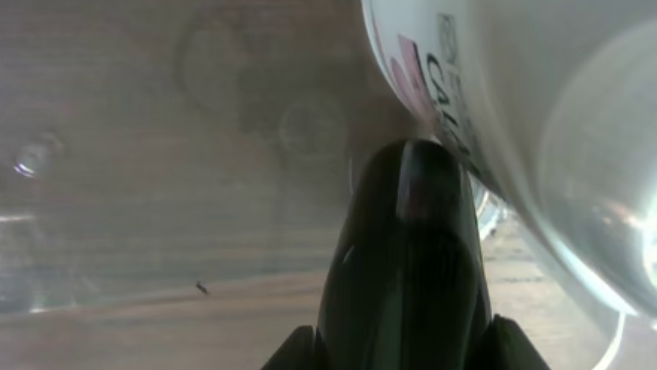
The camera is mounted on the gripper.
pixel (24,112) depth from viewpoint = 152 mm
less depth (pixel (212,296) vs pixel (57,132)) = pixel (57,132)
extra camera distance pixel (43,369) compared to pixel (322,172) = 29 mm
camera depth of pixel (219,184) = 163 mm
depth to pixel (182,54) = 146 mm
